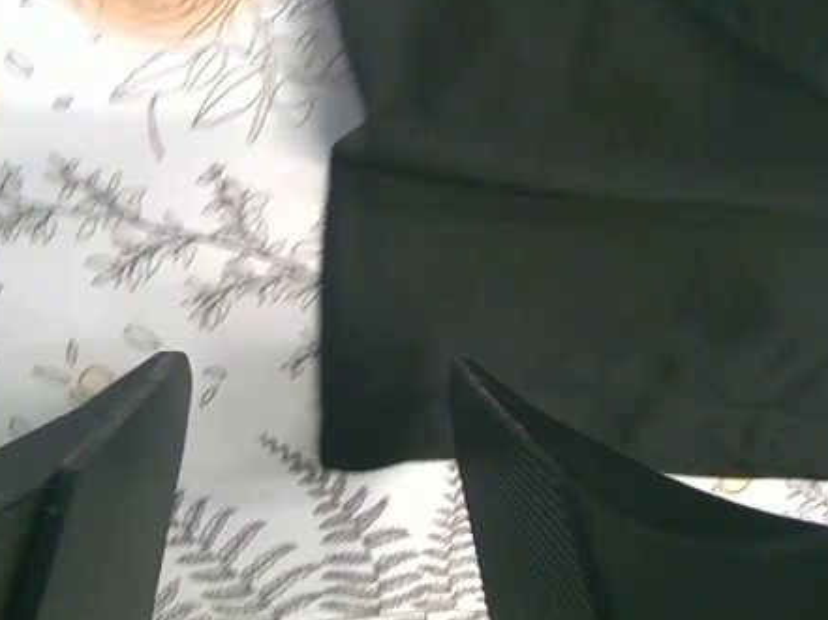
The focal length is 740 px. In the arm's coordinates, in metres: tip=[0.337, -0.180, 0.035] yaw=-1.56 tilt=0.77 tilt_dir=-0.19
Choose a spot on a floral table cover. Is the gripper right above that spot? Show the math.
Floral table cover: pixel (44, 91)
Where the gripper would land: (299, 355)
Offset right in the image: about -0.052 m
Offset up in the image: about 0.057 m
Image right, in the arm's axes = (cos(yaw), sin(yaw)) = (cos(-1.56), sin(-1.56)) = (0.011, -1.000)
Image up, in the arm's axes = (-sin(yaw), cos(yaw)) = (1.000, 0.011)
Move = offset right * image right + offset up * image up = -0.052 * (0.011, -1.000) + 0.057 * (1.000, 0.011) = (0.056, 0.053) m
Goal = tip + move = (0.337, -0.180) + (0.056, 0.053) = (0.393, -0.127) m
Length of the move = sqrt(0.056^2 + 0.053^2) = 0.077 m
Lined up (within 0.02 m)? 0.077 >= 0.02, so no
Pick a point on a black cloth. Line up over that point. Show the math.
Black cloth: pixel (631, 183)
Where the gripper would land: (299, 355)
Offset right in the image: about 0.077 m
Offset up in the image: about 0.038 m
Image right, in the arm's axes = (cos(yaw), sin(yaw)) = (cos(-1.56), sin(-1.56)) = (0.011, -1.000)
Image up, in the arm's axes = (-sin(yaw), cos(yaw)) = (1.000, 0.011)
Move = offset right * image right + offset up * image up = 0.077 * (0.011, -1.000) + 0.038 * (1.000, 0.011) = (0.039, -0.077) m
Goal = tip + move = (0.337, -0.180) + (0.039, -0.077) = (0.376, -0.257) m
Length of the move = sqrt(0.039^2 + (-0.077)^2) = 0.086 m
Lined up before moving (within 0.02 m)? 0.086 >= 0.02, so no
